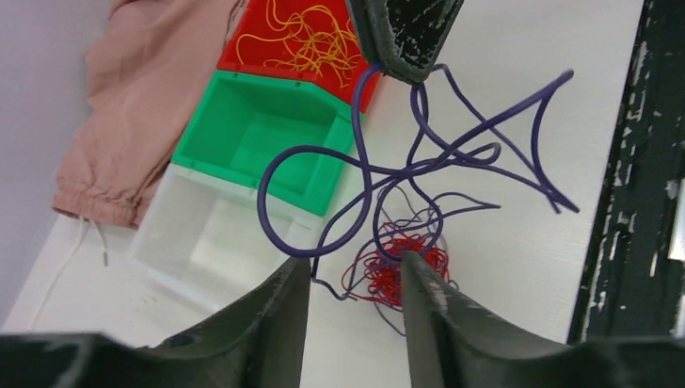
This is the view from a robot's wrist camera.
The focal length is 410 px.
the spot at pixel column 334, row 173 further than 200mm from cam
Yes.
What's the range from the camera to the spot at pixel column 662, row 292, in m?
~0.303m.
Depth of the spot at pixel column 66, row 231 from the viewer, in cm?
~61.7cm.
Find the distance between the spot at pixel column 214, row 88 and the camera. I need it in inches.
~18.8in.
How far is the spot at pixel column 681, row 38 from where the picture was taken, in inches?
~14.2in.
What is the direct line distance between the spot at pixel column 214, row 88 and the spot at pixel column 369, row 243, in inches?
~10.0in.
